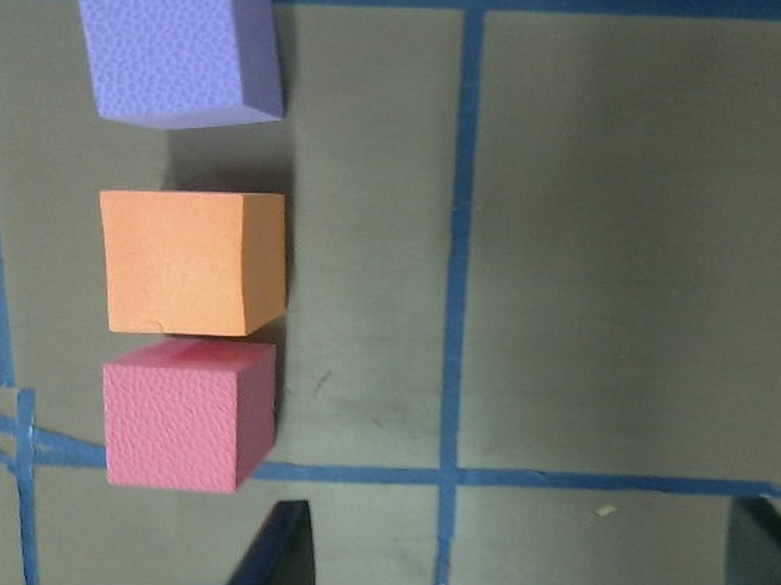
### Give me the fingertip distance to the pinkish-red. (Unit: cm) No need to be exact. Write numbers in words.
Twenty centimetres

